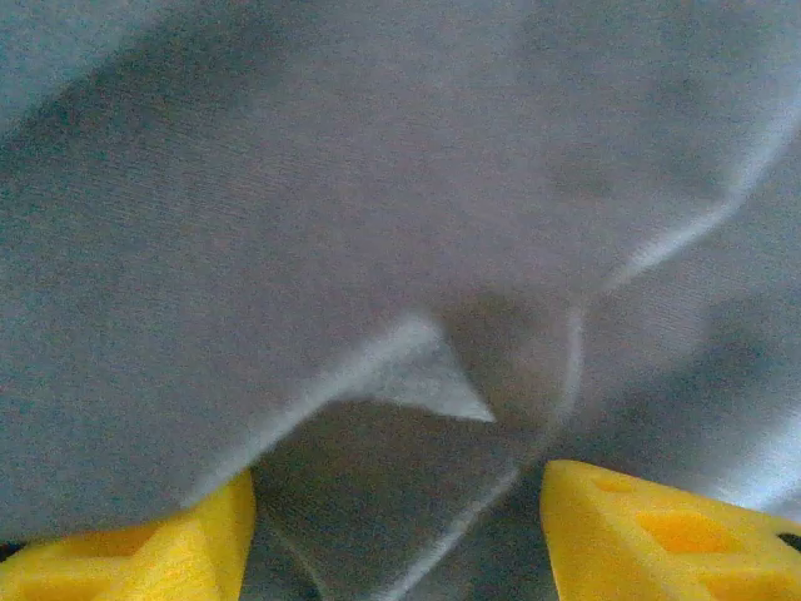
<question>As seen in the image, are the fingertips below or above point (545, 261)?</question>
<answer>The fingertips appear below point (545, 261) in the image.</answer>
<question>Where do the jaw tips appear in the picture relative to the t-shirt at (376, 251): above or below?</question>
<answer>The jaw tips appear below the t-shirt at (376, 251) in the picture.</answer>
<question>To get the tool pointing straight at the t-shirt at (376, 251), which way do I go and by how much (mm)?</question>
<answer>In the plane normal to the approach direction, the tool must move to align with the t-shirt at (376, 251) by 4 millimetres left and 42 millimetres up.</answer>
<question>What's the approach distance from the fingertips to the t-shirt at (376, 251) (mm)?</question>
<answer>The axial distance from the jaws to the t-shirt at (376, 251) is 15 millimetres.</answer>
